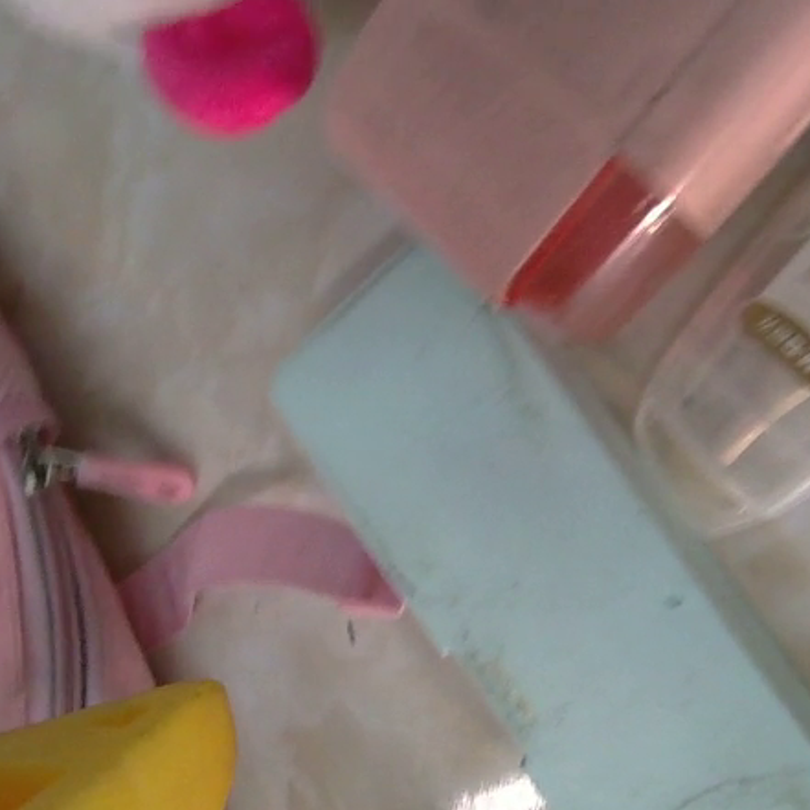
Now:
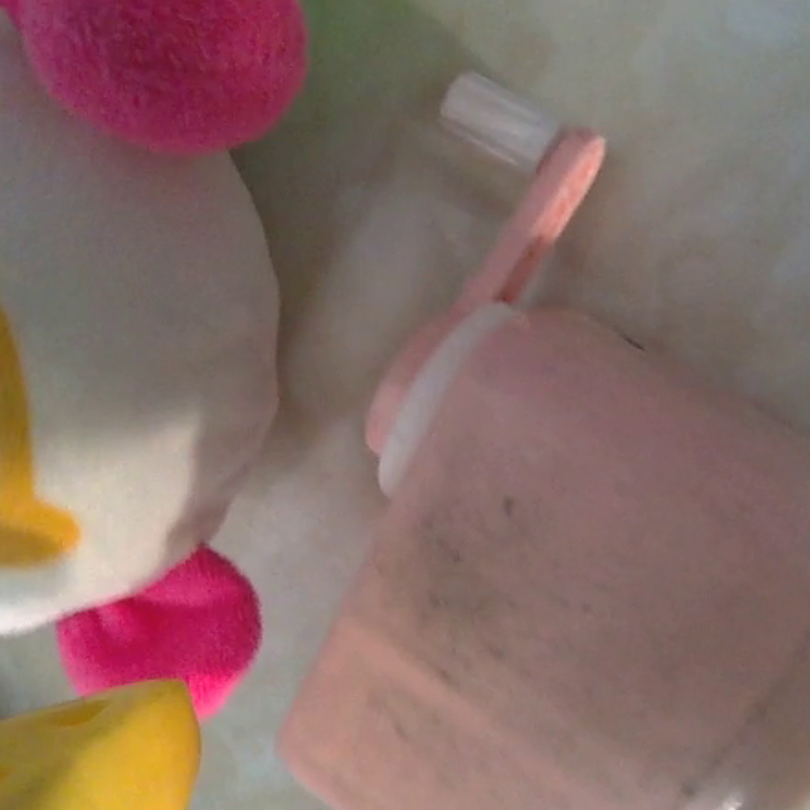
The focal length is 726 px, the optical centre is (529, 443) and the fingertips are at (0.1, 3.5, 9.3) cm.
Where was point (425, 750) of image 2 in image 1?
[453, 79]
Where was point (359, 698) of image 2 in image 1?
[405, 41]
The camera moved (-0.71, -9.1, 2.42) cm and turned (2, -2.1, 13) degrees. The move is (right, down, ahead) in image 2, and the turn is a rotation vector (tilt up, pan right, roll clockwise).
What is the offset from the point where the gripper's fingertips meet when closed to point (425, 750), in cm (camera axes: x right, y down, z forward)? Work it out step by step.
Same point in image 1: (453, 79)
Lens distortion: small
Corrected for the turn = (453, 79) rotated by (-2, 2.1, -13) degrees = (405, 134)
Parallax in y = 134 - 750 = -616 px
Pixels from centre = 134 - 443 = -309 px
Depth = (focal length × move down - pixels from centre × move ahead) / parallax = (726 × (-9.1) - (-309) × 2.42) / (-616) = (-6606.6 - (-747.78)) / (-616) = -5858.82 / (-616) = 9.5 cm
Right of the camera = (x - centre x) × depth / focal length = (425 - 529) × 9.5 / 726 = -1.4 cm
Down from the camera = (y - centre y) × depth / focal length = (750 - 443) × 9.5 / 726 = 4.0 cm
Offset = (right, down, depth) - fingertips = (-1.4, 4.0, 9.5) - (0.1, 3.5, 9.3) = (-1.5, 0.5, 0.2) cm
If I closed now, would that point be between the fingertips? yes
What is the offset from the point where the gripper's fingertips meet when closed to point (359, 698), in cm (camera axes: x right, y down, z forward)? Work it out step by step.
Same point in image 1: (405, 41)
Lens distortion: small
Corrected for the turn = (405, 41) rotated by (-2, 2.1, -13) degrees = (352, 110)
Parallax in y = 110 - 698 = -588 px
Pixels from centre = 110 - 443 = -333 px
Depth = (focal length × move down - pixels from centre × move ahead) / parallax = (726 × (-9.1) - (-333) × 2.42) / (-588) = (-6606.6 - (-805.86)) / (-588) = -5800.74 / (-588) = 9.9 cm
Right of the camera = (x - centre x) × depth / focal length = (359 - 529) × 9.9 / 726 = -2.3 cm
Down from the camera = (y - centre y) × depth / focal length = (698 - 443) × 9.9 / 726 = 3.5 cm
Offset = (right, down, depth) - fingertips = (-2.3, 3.5, 9.9) - (0.1, 3.5, 9.3) = (-2.4, 0.0, 0.6) cm
If I closed now, would that point be between the fingertips? maybe
